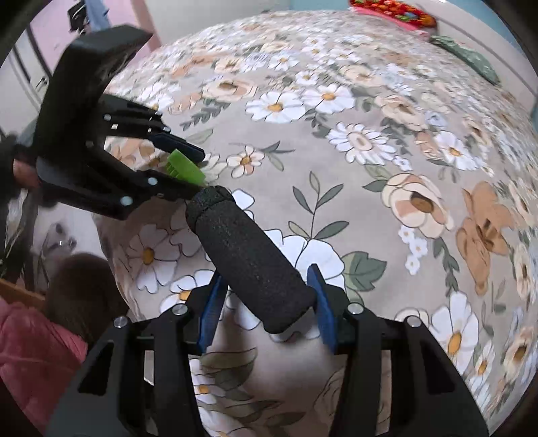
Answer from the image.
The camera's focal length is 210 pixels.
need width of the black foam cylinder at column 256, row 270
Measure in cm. 3.0
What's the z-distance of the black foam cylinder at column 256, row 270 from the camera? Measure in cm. 9.4
